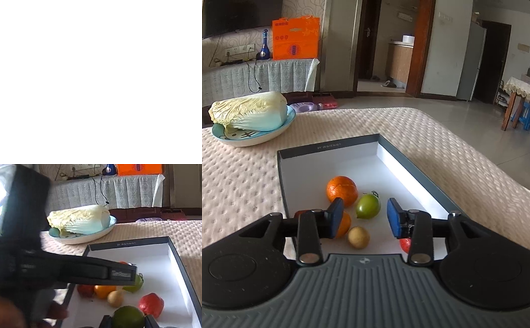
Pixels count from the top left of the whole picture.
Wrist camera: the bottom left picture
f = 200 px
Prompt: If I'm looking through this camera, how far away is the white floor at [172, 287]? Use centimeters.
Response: 31.2 cm.

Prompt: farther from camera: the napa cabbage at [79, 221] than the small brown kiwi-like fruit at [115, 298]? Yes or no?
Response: Yes.

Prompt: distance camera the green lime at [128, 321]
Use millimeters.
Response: 116 mm.

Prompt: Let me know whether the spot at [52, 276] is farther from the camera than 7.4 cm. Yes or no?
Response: Yes.

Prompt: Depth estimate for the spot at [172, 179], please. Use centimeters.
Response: 200.2 cm.

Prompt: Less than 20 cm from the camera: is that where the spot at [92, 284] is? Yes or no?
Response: Yes.

